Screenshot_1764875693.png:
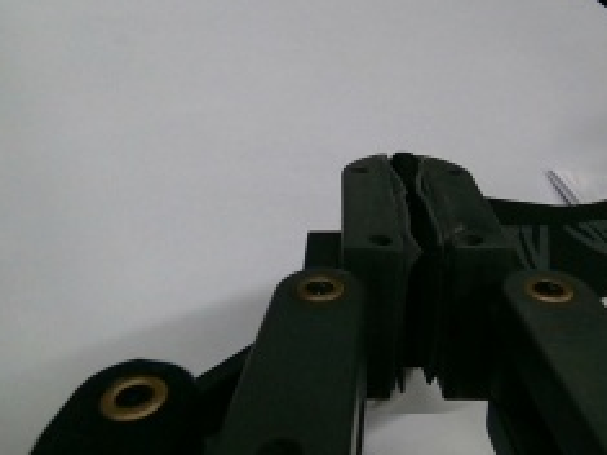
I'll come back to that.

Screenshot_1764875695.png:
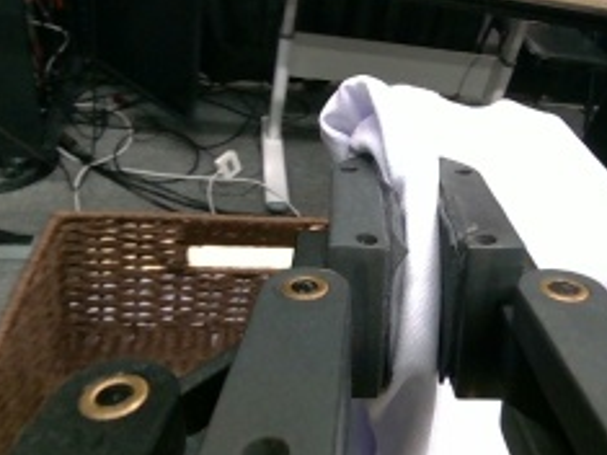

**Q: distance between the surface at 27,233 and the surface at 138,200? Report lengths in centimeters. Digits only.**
28.9

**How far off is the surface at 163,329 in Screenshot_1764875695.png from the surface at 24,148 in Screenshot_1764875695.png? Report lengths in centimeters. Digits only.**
123.6

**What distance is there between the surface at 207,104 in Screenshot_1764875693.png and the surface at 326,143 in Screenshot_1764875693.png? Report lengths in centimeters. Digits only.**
6.0

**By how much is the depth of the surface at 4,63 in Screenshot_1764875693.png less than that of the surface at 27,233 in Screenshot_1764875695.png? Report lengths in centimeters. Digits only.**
114.9

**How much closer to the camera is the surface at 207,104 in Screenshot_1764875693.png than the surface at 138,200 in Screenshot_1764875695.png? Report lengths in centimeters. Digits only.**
132.1

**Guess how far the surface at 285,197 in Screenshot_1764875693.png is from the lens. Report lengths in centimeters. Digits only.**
24.4

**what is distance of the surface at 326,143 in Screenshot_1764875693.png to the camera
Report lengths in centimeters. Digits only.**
27.2

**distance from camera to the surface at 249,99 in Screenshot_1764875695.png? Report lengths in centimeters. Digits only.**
213.0

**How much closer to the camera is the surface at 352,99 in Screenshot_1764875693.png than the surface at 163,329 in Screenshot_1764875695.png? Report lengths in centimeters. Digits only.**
15.9

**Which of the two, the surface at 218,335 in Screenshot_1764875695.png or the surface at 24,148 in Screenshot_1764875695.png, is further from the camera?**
surface at 24,148 in Screenshot_1764875695.png

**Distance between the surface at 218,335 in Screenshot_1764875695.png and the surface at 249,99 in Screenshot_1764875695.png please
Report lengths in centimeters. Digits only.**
176.7

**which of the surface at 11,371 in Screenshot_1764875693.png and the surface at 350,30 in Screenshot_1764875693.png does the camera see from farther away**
surface at 350,30 in Screenshot_1764875693.png

